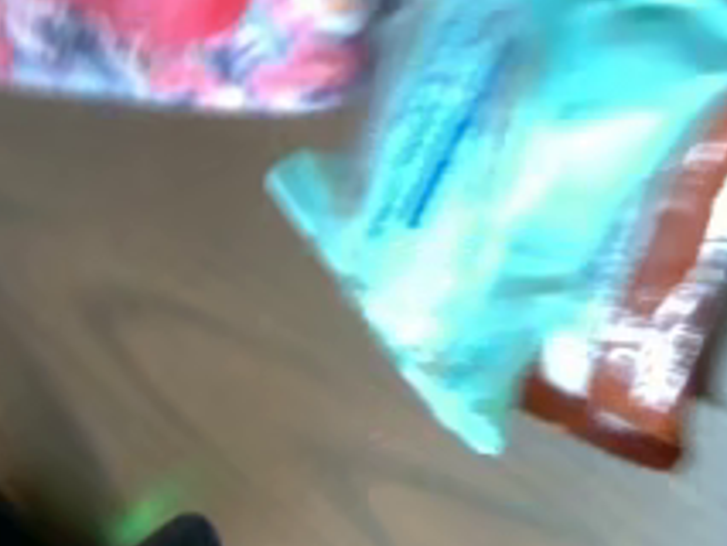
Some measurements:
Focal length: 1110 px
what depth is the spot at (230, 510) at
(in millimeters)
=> About 432 millimeters
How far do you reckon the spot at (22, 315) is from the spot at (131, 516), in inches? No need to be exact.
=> About 4 inches
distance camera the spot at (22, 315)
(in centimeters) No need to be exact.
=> About 47 centimeters
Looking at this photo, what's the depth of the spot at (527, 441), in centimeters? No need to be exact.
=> About 31 centimeters
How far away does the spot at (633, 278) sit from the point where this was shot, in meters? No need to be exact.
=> About 0.22 meters
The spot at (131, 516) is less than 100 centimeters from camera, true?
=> Yes
